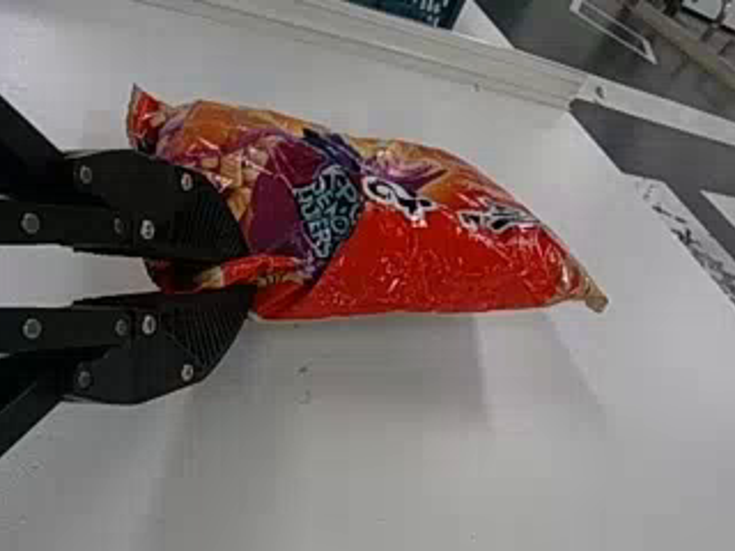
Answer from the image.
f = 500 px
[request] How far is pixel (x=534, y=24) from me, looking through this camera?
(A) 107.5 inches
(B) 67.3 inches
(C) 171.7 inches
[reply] (C)
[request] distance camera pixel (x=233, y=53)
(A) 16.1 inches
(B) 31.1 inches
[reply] (A)
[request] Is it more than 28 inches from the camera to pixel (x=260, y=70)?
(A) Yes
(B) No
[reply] (B)
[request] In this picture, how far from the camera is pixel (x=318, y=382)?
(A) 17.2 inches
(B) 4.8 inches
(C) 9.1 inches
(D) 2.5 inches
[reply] (C)
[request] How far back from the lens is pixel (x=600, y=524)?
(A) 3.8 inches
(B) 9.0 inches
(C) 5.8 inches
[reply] (B)
